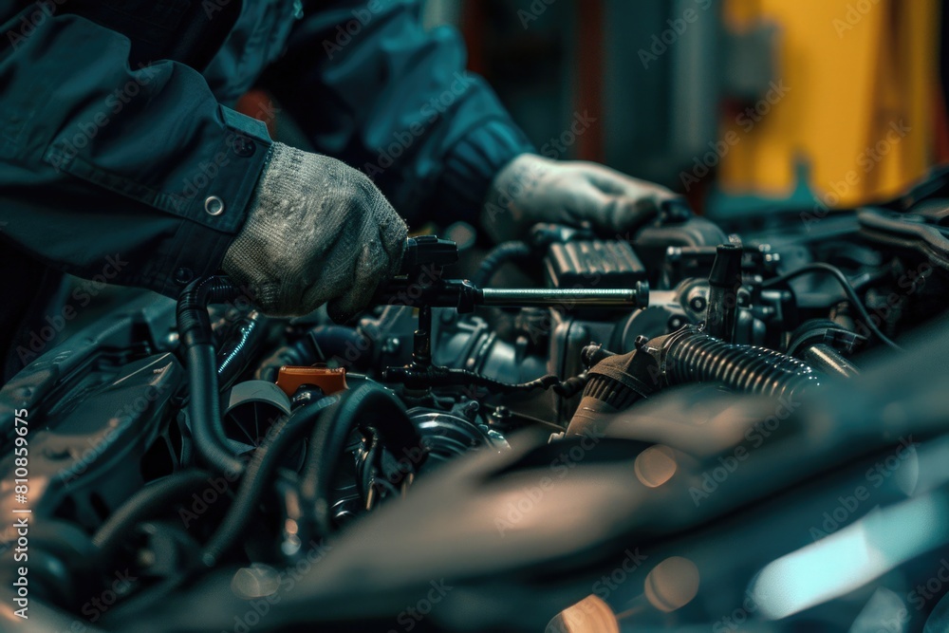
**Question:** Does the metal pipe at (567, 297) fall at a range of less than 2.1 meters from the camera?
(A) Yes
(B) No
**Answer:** A

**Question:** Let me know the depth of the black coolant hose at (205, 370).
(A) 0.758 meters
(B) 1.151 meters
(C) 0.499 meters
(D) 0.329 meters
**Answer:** A

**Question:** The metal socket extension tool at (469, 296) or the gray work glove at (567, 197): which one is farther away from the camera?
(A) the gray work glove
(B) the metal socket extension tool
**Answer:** A

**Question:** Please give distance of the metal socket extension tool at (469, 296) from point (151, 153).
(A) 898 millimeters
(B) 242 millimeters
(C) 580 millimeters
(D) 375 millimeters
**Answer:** B

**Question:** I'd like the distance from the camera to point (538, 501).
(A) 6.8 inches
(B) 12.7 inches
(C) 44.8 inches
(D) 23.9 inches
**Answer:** D

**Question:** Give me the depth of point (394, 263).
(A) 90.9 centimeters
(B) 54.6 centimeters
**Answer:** A

